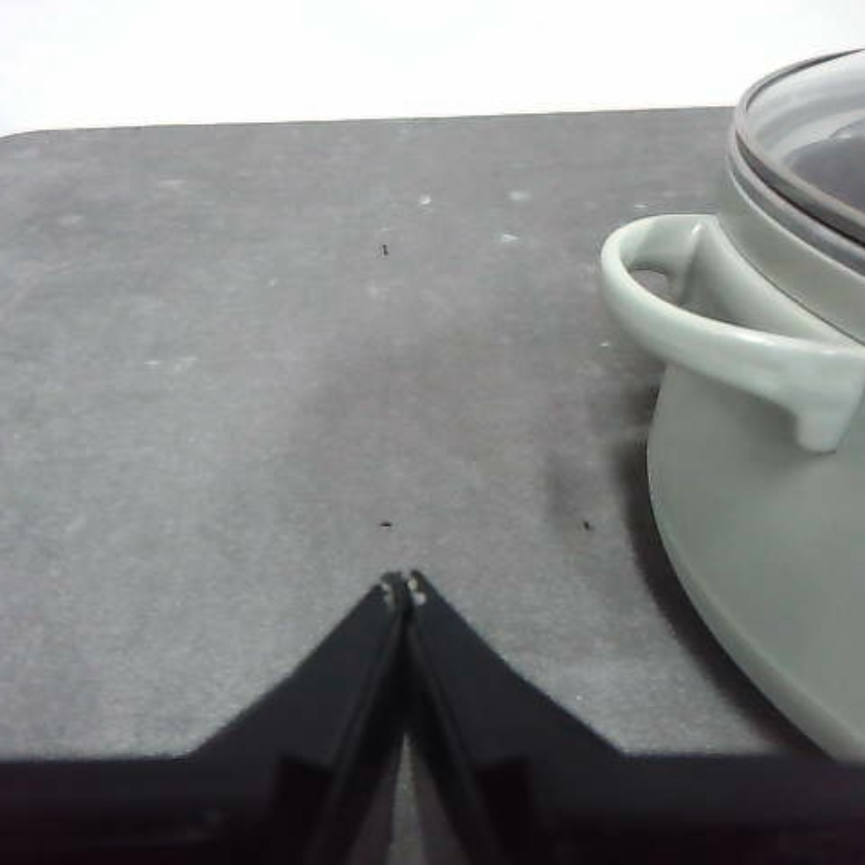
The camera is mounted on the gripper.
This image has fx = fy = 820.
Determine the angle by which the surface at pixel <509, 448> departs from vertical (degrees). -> 90
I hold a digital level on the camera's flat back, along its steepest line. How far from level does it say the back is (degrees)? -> 54
